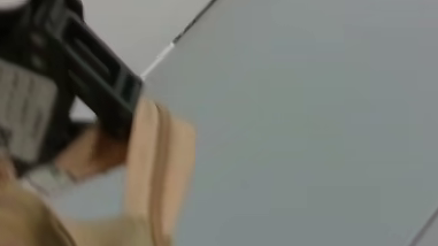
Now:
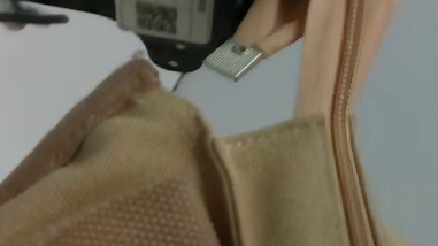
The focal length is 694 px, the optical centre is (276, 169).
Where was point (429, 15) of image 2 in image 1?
[267, 173]
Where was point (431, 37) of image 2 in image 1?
[266, 192]
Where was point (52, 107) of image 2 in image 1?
out of view
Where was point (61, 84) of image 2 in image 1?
out of view
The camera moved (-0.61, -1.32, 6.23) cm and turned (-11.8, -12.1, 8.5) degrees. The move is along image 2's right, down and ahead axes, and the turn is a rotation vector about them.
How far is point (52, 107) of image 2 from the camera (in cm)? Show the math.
Same point in image 1: out of view, so can't triangulate
Depth ≈ 68.7 cm
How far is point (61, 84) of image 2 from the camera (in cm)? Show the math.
Same point in image 1: out of view, so can't triangulate
Depth ≈ 68.3 cm
